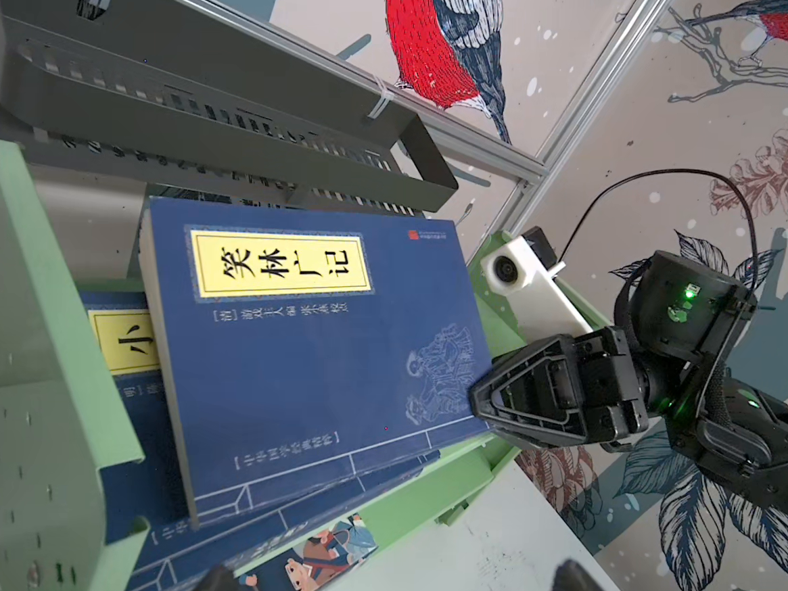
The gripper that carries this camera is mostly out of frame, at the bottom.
Q1. Gripper aimed at the top navy book at pixel column 306, row 360, within 2 centimetres?
1. Yes
2. No
A1. 2

Q2. Quick check: fingertips to the top navy book at pixel column 306, row 360, along the approach axis, how far?
1. 4.4 centimetres
2. 11.9 centimetres
3. 7.2 centimetres
4. 19.7 centimetres
A2. 2

Q3. Forward gap along the gripper's pointing direction between gripper tips and the cartoon-cover book at pixel column 306, row 560?
1. 38.3 centimetres
2. 18.1 centimetres
3. 4.0 centimetres
4. 8.5 centimetres
A3. 2

